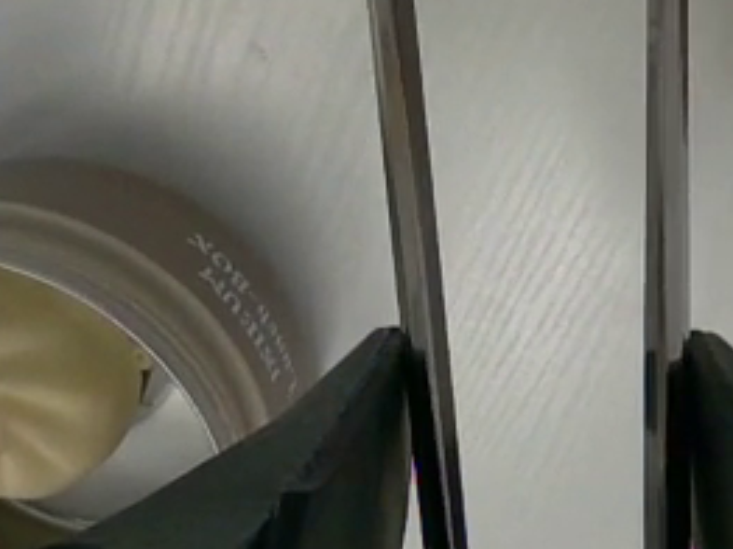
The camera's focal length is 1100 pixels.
| farther target (the spot at (54, 250), the spot at (555, 387)) | The spot at (555, 387) |
| real distance the spot at (166, 110) to the spot at (54, 250) | 1.9 inches |
| the spot at (504, 219) distance from viewpoint | 10.2 inches |
| less depth (the spot at (188, 130) vs the spot at (219, 497)) | The spot at (219, 497) |
| the spot at (188, 130)–the spot at (504, 219) distance | 3.0 inches |
